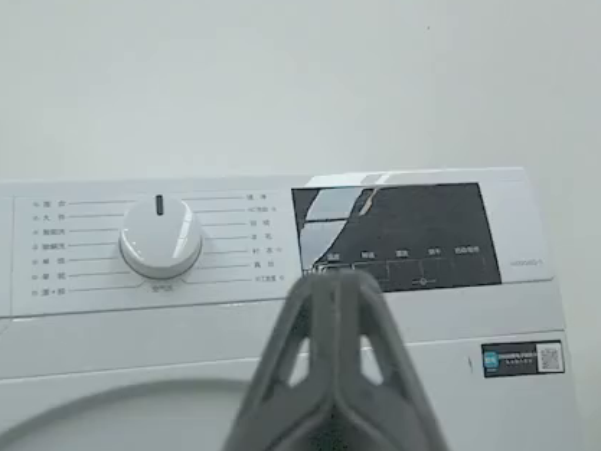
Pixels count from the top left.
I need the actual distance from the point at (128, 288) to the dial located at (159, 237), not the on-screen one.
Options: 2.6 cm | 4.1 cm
4.1 cm
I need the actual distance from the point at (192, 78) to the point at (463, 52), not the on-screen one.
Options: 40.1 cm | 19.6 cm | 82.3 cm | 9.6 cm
40.1 cm
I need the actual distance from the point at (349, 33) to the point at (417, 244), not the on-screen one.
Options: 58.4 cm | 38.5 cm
58.4 cm
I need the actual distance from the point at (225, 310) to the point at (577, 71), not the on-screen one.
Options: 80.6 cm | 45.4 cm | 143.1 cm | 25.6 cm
80.6 cm
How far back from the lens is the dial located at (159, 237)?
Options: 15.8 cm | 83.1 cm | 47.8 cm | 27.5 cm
47.8 cm
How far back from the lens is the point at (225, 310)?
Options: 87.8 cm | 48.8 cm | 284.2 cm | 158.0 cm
48.8 cm
